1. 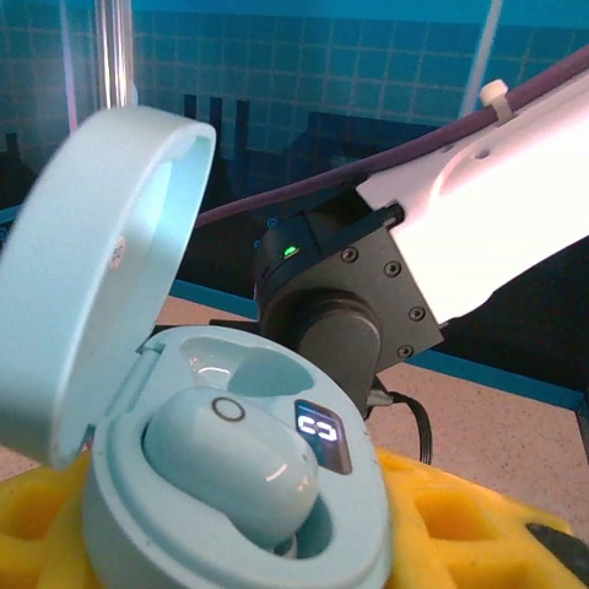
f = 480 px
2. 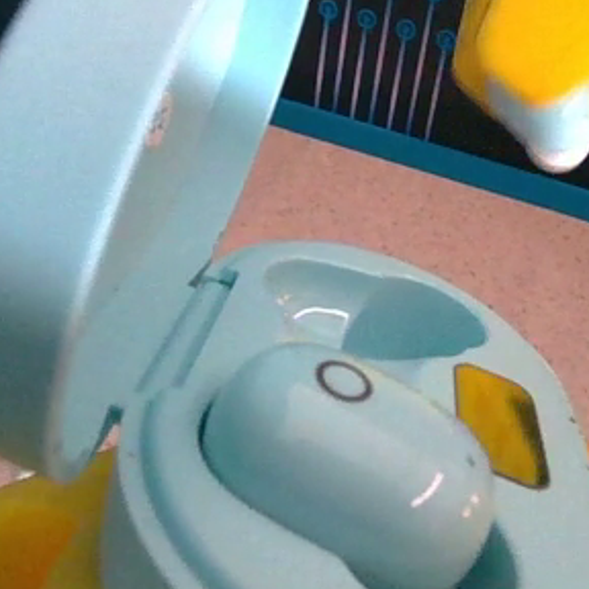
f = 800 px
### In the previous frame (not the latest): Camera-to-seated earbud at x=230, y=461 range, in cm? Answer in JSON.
{"estimate_cm": 5.1}

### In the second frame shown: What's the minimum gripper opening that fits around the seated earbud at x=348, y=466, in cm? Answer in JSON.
{"estimate_cm": 1.3}

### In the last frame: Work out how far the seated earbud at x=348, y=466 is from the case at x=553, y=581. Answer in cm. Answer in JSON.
{"estimate_cm": 1.7}

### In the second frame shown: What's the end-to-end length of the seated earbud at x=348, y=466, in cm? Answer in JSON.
{"estimate_cm": 2.0}

